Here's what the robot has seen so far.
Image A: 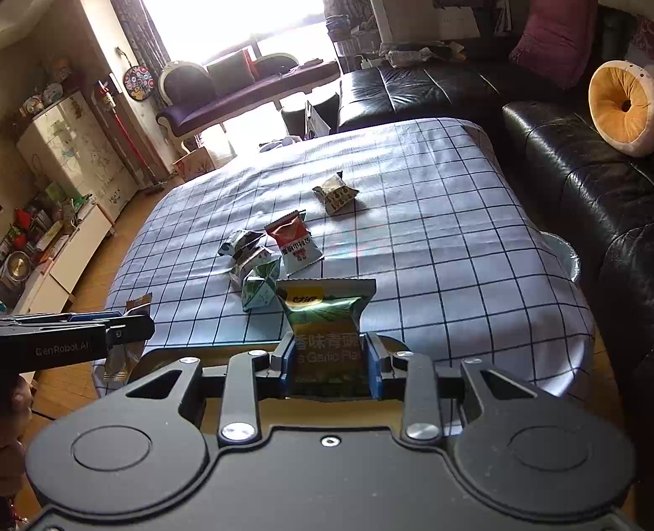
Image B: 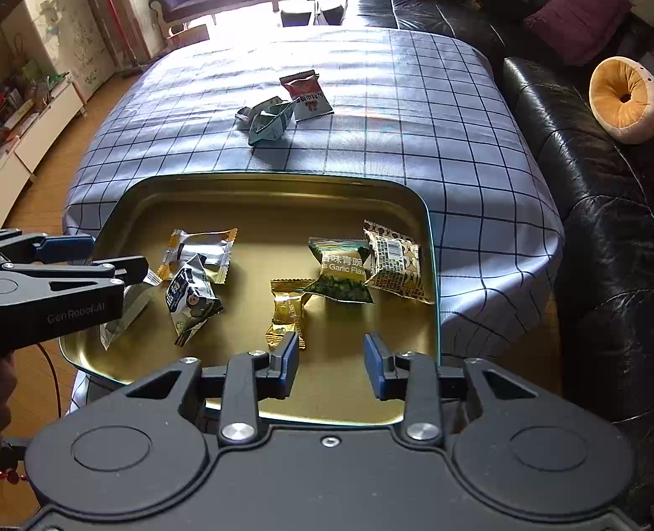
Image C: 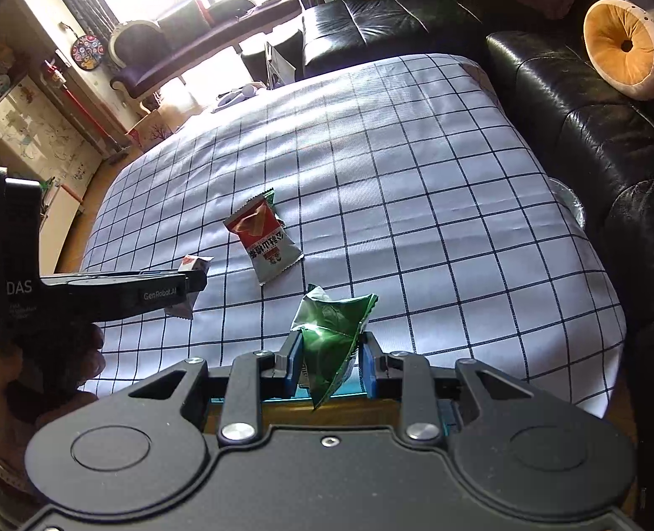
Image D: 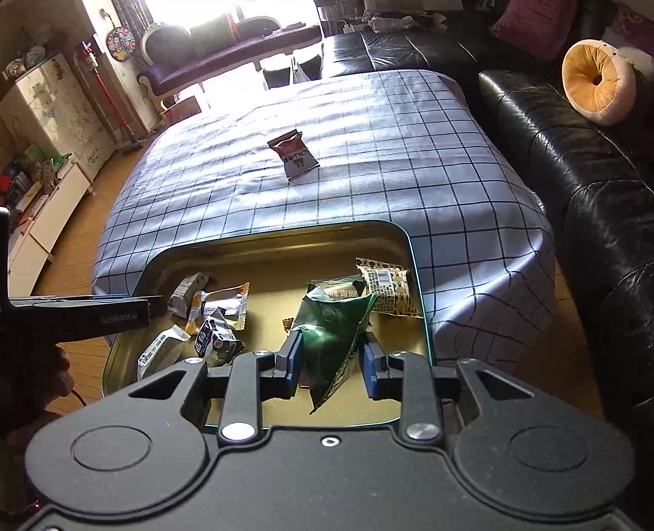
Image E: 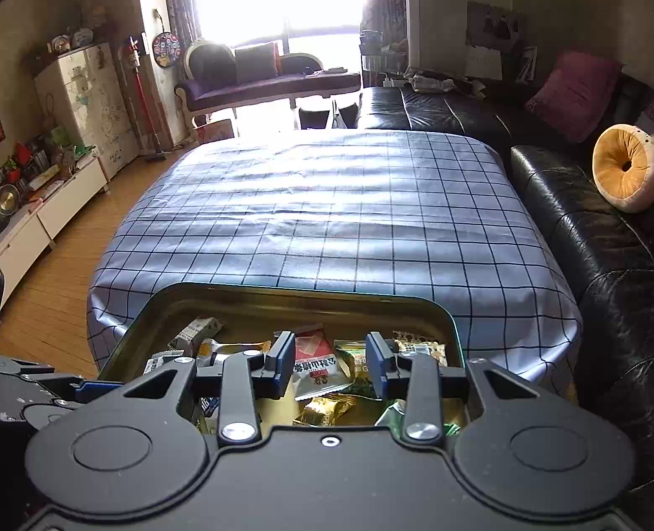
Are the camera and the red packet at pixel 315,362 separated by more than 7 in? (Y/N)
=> Y
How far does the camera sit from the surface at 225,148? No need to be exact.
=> 24 in
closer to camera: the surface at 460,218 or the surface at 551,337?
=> the surface at 551,337
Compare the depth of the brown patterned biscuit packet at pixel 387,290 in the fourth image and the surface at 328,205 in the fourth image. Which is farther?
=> the surface at 328,205 in the fourth image
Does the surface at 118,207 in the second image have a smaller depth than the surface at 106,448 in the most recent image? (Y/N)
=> N
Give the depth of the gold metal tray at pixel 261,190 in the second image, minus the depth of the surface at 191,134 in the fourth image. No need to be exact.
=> -11 in
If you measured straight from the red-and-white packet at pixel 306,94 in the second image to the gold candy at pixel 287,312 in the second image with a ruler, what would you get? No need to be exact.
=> 11 in
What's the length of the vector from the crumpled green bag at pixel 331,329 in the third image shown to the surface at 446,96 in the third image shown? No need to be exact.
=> 13 in
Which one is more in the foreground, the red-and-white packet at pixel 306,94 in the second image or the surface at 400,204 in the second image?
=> the surface at 400,204 in the second image
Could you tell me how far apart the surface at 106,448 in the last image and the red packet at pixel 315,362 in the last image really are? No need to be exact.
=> 9 in
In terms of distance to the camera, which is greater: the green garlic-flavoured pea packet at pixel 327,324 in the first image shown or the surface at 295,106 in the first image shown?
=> the surface at 295,106 in the first image shown
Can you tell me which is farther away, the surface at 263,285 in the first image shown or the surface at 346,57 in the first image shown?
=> the surface at 346,57 in the first image shown
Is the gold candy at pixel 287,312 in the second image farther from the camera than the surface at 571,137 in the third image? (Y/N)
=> N
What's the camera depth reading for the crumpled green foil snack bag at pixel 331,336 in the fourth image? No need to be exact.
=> 5 in
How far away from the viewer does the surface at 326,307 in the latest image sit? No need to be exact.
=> 12 in
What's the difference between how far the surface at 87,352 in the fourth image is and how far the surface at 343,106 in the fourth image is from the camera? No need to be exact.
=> 22 in
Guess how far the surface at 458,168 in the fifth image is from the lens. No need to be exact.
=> 18 in
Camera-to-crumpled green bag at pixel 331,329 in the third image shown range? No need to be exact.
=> 6 in
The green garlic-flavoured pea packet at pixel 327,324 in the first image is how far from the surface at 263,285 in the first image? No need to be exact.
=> 8 in
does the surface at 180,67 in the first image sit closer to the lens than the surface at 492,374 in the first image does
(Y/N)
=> N
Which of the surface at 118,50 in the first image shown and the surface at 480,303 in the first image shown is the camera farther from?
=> the surface at 118,50 in the first image shown
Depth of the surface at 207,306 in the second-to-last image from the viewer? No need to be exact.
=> 12 in
